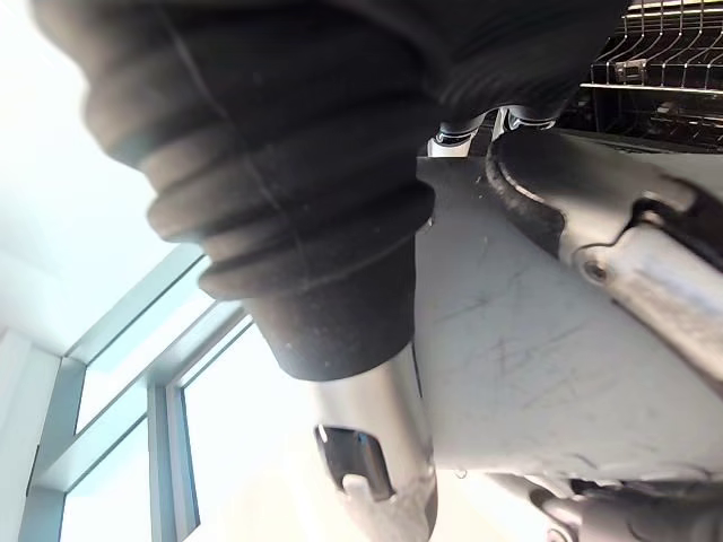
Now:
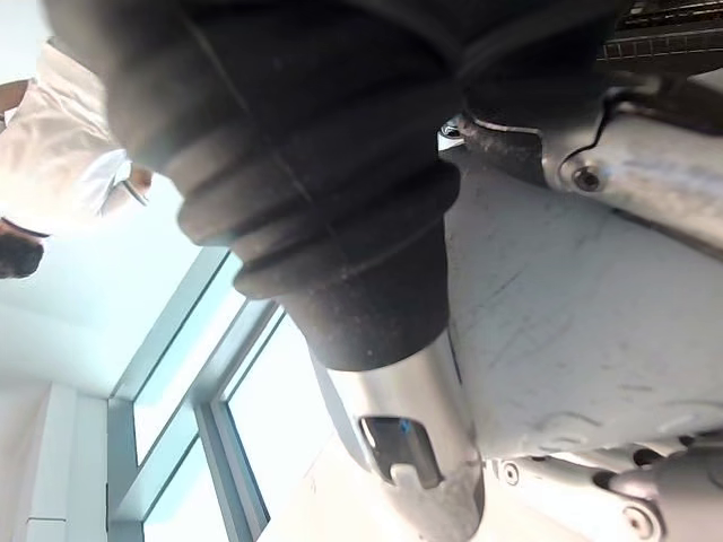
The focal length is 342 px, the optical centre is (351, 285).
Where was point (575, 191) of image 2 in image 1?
moved
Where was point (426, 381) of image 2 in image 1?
moved
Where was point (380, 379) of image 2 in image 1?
moved
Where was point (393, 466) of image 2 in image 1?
moved
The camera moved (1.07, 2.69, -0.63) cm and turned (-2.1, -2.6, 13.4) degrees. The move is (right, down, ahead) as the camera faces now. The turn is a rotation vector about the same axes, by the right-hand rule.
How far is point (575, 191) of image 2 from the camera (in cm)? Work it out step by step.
Match in image 1: it moved, so can't triangulate
Depth ≈ 7.6 cm
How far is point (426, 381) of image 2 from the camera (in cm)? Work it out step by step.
Match in image 1: it moved, so can't triangulate
Depth ≈ 7.2 cm
